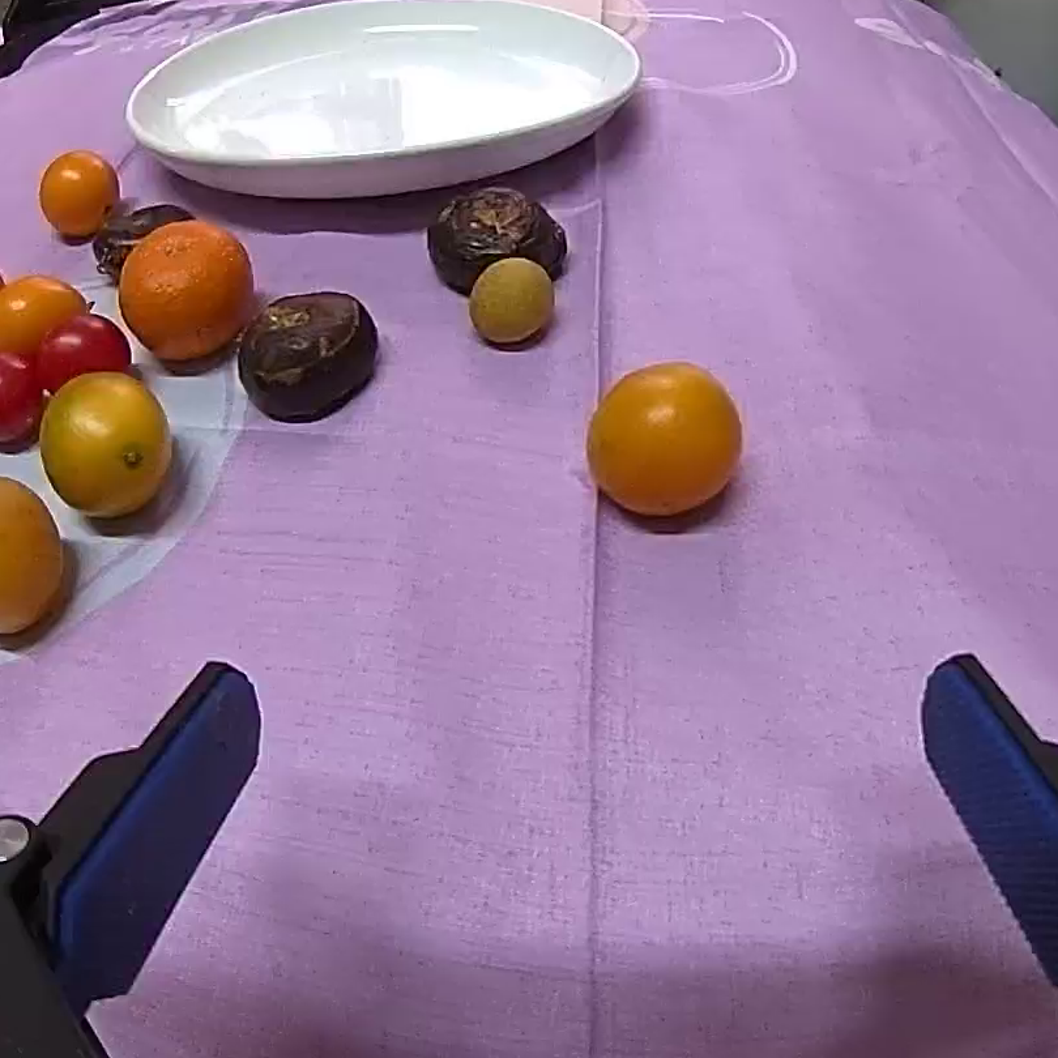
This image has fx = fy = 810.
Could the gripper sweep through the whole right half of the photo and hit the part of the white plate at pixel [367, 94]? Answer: No.
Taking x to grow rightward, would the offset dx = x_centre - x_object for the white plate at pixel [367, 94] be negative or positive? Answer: Positive.
